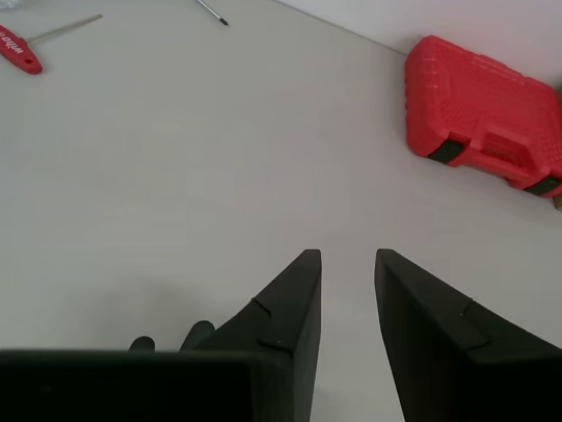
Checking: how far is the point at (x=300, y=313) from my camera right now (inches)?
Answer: Approx. 2.7 in
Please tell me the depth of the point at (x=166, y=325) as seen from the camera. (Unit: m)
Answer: Approx. 0.391 m
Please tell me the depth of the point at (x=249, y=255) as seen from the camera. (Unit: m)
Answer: Approx. 0.440 m
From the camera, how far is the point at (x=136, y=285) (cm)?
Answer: Approx. 40.1 cm
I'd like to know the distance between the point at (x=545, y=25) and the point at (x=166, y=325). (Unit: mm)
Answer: Approx. 607 mm
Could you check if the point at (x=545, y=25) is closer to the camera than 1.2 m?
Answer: Yes
